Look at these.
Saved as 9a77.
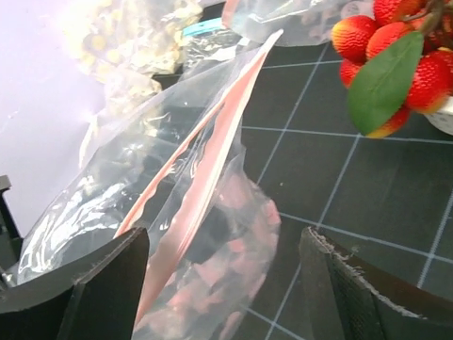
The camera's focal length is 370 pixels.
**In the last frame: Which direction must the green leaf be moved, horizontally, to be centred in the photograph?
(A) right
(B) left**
(B) left

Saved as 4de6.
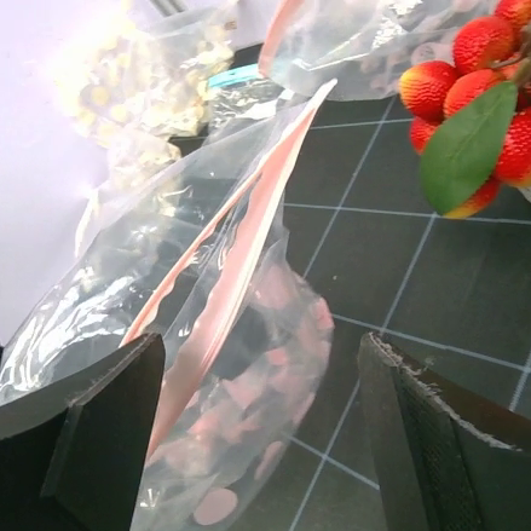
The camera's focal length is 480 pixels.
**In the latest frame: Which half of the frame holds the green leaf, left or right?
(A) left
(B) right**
(B) right

